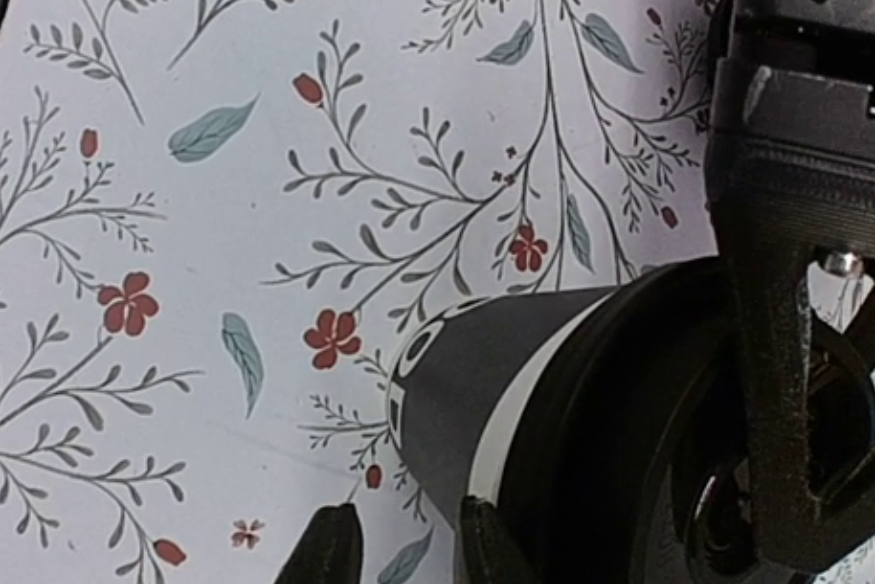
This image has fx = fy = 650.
With respect to the fingers, the black lid at (680, 491) is located on the right.
Looking through the wrist camera, the vertical separation between the gripper's forward line and the black lid at (680, 491) is 0.9 centimeters up.
